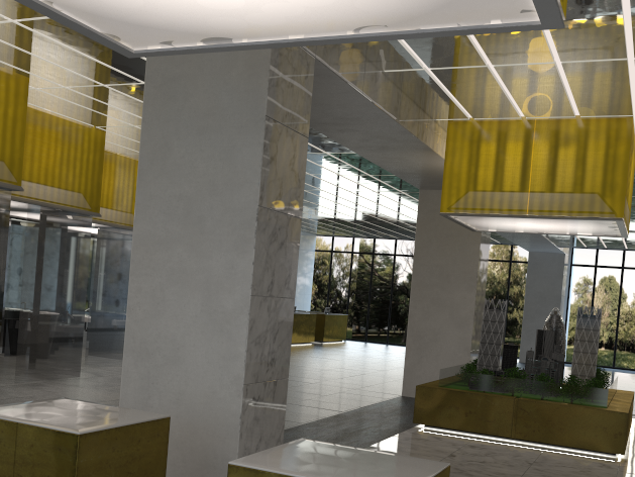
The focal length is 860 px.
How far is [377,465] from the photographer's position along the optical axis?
675cm

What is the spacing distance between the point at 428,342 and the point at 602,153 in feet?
26.4

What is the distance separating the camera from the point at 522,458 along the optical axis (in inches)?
591

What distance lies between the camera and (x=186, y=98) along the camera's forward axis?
10.1m

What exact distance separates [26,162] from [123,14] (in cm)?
1278

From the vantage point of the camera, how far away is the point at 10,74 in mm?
14630

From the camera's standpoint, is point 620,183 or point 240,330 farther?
point 620,183

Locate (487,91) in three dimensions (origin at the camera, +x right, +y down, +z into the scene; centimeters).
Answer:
(264, -232, 1473)

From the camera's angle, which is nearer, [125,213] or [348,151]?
[348,151]

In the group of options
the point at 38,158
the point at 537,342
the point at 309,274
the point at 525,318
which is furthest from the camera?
the point at 309,274

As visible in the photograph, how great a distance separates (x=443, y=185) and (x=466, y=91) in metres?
2.66

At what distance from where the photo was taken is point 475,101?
1547 centimetres

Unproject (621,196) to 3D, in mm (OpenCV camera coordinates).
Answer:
(5090, -672, 16058)

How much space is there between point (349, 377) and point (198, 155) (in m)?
17.7

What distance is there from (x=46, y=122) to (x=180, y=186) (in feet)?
30.4

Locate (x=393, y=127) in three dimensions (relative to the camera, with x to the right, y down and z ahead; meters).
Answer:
(1.23, -1.85, 15.28)

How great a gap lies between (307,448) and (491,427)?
1026 cm

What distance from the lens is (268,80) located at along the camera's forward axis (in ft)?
32.0

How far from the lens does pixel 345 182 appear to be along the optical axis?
26.9 metres

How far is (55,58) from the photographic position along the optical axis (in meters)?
13.7

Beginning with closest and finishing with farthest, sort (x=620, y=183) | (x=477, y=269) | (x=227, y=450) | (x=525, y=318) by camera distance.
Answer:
(x=227, y=450), (x=620, y=183), (x=477, y=269), (x=525, y=318)

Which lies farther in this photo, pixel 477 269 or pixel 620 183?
pixel 477 269

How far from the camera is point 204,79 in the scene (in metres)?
10.0
